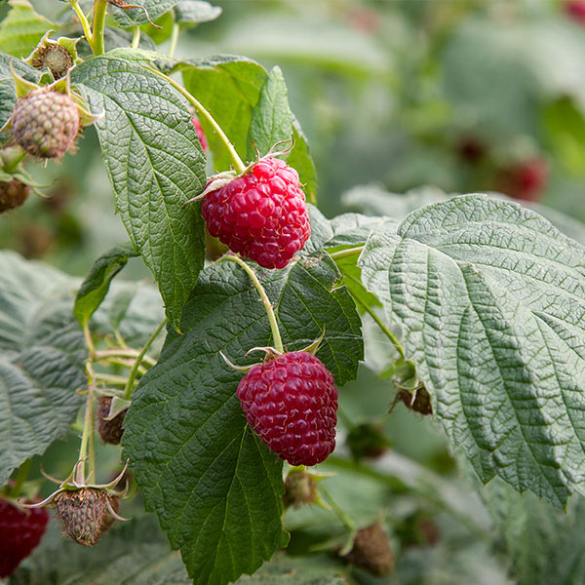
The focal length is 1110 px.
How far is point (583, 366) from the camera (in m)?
0.223
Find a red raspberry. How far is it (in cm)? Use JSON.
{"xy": [292, 407], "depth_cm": 22.5}
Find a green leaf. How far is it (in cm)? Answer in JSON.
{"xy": [209, 414], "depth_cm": 23.5}
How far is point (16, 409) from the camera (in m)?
0.274
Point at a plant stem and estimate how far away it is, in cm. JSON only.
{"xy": [208, 118], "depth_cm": 23.2}
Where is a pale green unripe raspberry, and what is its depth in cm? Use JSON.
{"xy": [45, 123], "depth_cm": 20.9}
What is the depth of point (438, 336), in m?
0.223
